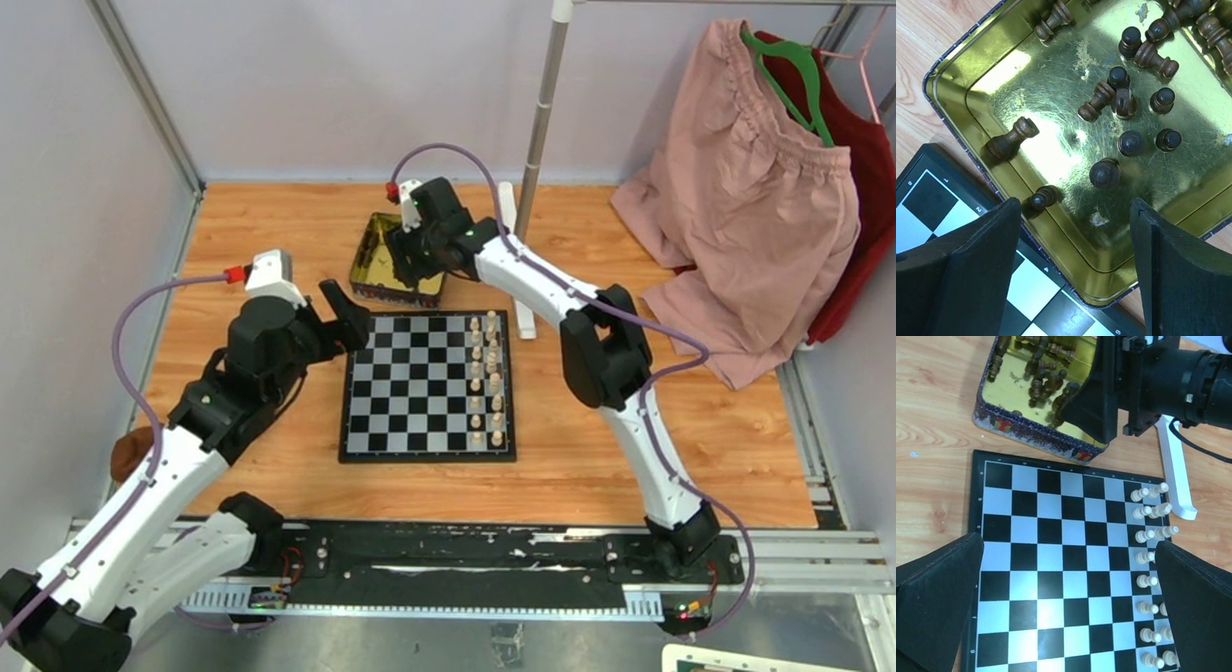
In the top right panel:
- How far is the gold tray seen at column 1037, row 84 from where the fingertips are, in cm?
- 10.8 cm
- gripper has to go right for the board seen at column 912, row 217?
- No
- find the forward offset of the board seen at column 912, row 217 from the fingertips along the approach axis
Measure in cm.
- 3.0 cm
